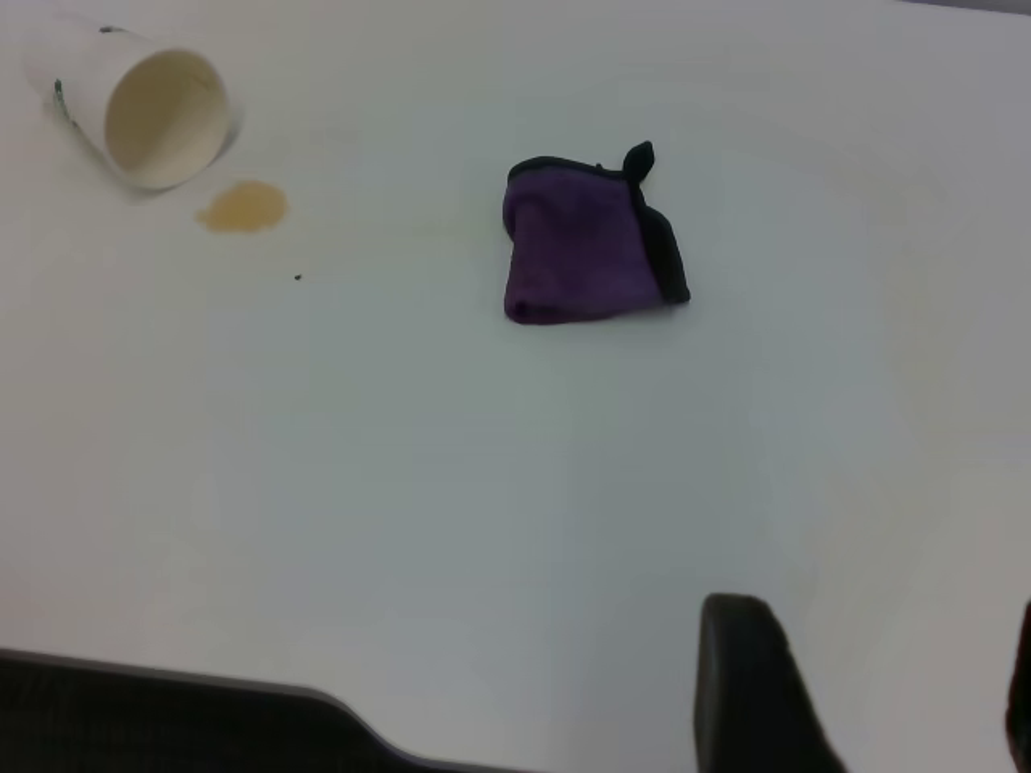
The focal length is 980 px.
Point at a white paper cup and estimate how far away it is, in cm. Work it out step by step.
Position in the image: (149, 100)
Opposite edges: (82, 133), (170, 48)
Apparent size = sqrt((170 - 82)^2 + (133 - 48)^2) = 122 px
True size: about 7.7 cm
Depth = focal length * true size / apparent size = 980 * 7.7 / 122 = 61.9 cm
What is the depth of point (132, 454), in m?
0.535
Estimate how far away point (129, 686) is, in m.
0.469
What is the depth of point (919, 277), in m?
0.610
